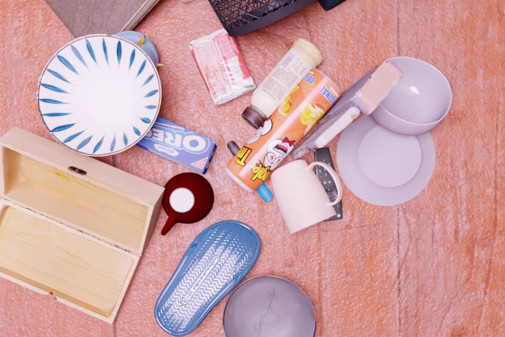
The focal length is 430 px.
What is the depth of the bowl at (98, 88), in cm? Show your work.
Opposite edges: (36, 95), (161, 95)
Physical span ≈ 18.6 cm
Span in the image = 161 − 36 = 125 px
Distance from the camera = focal length × physical span ÷ span in the image = 430 × 18.6 ÷ 125 = 64.0 cm
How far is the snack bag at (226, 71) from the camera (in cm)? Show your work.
Opposite edges: (208, 34), (237, 97)
Physical span ≈ 11.6 cm
Span in the image = √((237 − 208)² + (97 − 34)²) = 69 px
Distance from the camera = focal length × physical span ÷ span in the image = 430 × 11.6 ÷ 69 = 72.3 cm
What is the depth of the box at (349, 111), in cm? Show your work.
Opposite edges: (294, 158), (398, 68)
Physical span ≈ 20.4 cm
Span in the image = √((398 − 294)² + (158 − 68)²) = 138 px
Distance from the camera = focal length × physical span ÷ span in the image = 430 × 20.4 ÷ 138 = 63.6 cm
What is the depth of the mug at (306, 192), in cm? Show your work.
Opposite edges: (277, 204), (339, 178)
Physical span ≈ 10.8 cm
Span in the image = √((339 − 277)² + (204 − 178)²) = 67 px
Distance from the camera = focal length × physical span ÷ span in the image = 430 × 10.8 ÷ 67 = 69.3 cm
